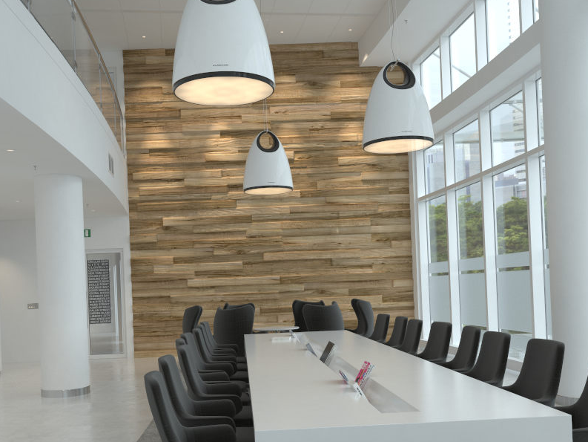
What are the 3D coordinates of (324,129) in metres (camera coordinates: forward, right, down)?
(14.67, 0.66, -1.98)

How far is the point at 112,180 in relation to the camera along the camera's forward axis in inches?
435

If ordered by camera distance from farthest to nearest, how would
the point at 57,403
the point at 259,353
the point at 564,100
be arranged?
the point at 57,403
the point at 564,100
the point at 259,353

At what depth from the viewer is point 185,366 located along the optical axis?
15.7ft

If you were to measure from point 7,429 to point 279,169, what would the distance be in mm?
6129

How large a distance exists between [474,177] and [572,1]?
4.46 meters

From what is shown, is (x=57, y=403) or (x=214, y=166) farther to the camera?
(x=214, y=166)

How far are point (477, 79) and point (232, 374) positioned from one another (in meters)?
6.30

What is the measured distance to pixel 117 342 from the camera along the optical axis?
1412 centimetres

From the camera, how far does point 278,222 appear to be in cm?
1441

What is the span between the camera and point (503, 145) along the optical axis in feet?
35.4

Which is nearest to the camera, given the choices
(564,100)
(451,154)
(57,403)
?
(564,100)

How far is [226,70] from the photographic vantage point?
5325mm

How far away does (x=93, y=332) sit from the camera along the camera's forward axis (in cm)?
1411

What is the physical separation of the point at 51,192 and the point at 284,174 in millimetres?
3910

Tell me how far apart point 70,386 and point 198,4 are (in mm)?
5732

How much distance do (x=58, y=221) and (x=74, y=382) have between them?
7.38 feet

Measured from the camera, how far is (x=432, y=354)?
6819mm

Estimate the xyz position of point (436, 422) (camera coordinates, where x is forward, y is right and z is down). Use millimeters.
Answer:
(3026, 667, 939)

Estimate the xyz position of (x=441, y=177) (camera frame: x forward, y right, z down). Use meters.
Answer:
(13.45, 2.96, -0.85)

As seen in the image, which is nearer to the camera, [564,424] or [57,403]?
[564,424]

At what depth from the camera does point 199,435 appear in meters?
3.57
